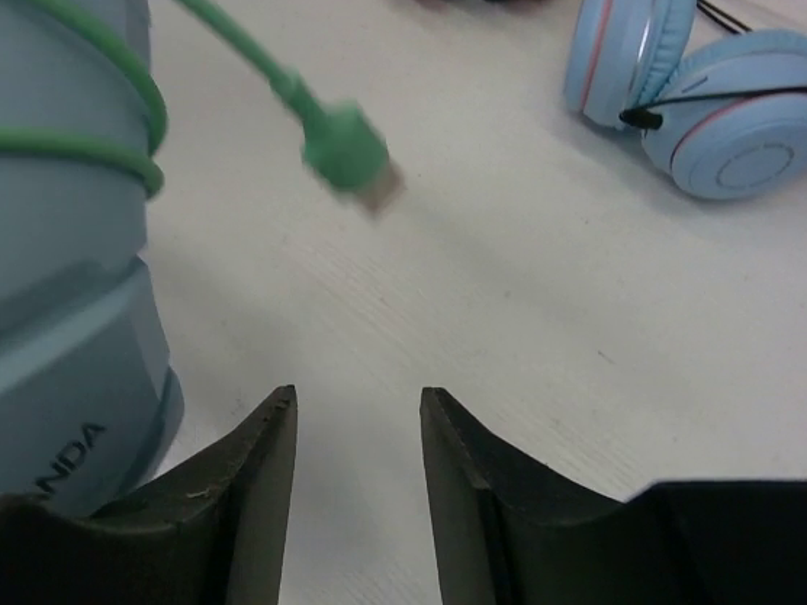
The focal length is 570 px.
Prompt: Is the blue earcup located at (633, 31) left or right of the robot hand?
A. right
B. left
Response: A

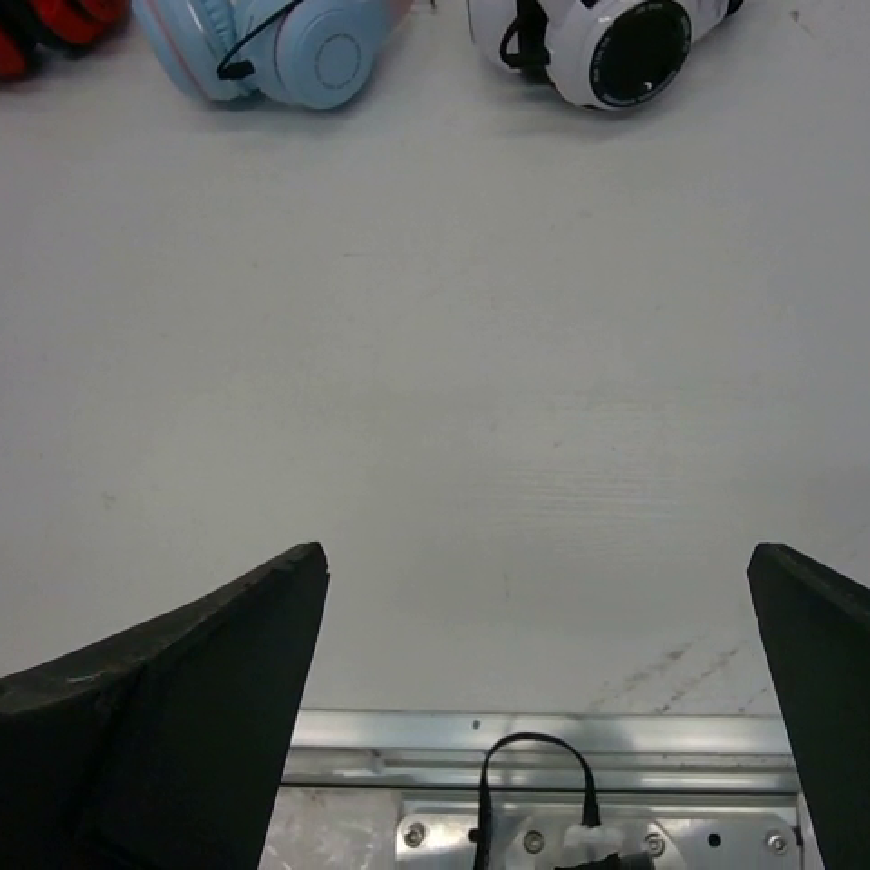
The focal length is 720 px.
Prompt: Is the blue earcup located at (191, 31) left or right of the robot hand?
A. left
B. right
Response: A

